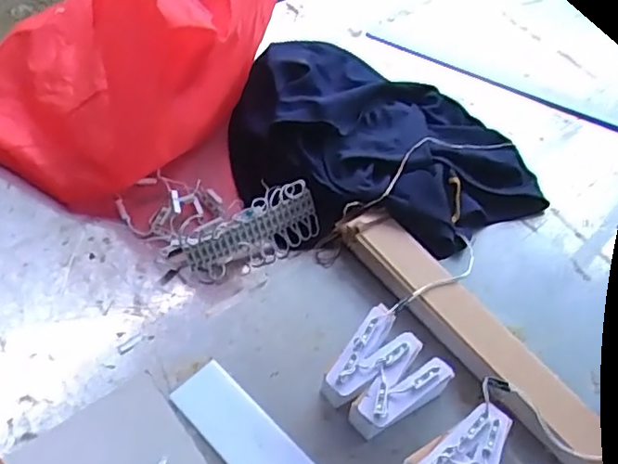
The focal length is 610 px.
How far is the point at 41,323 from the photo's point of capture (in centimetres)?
55.5

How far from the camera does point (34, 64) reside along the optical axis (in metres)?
0.654

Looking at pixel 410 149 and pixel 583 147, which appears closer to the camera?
pixel 410 149

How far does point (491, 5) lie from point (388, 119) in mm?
352

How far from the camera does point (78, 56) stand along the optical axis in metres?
0.660

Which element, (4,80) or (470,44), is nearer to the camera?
(4,80)

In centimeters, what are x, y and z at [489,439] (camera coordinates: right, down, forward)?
(13.8, 15.9, 46.9)

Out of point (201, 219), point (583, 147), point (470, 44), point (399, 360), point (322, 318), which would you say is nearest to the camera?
point (399, 360)

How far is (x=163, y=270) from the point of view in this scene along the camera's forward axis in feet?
1.942

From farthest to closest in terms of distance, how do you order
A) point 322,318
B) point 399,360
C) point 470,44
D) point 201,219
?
point 470,44 > point 201,219 > point 322,318 > point 399,360

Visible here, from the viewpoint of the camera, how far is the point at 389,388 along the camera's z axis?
0.487 m

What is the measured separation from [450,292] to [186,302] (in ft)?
0.806

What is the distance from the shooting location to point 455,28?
880 mm

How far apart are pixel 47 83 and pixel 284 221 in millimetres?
286

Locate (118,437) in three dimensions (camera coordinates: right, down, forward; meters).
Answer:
(-0.154, 0.166, 0.494)

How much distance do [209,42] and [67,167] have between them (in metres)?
0.223

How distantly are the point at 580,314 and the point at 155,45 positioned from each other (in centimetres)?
46.5

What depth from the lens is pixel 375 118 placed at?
67.8cm

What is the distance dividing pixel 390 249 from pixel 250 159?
0.604 ft

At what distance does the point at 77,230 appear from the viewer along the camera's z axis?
616 mm

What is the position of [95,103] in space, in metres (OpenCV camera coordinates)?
(-0.210, -0.126, 0.603)

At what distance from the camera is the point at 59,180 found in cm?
62.0

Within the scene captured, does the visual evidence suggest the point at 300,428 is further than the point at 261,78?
No
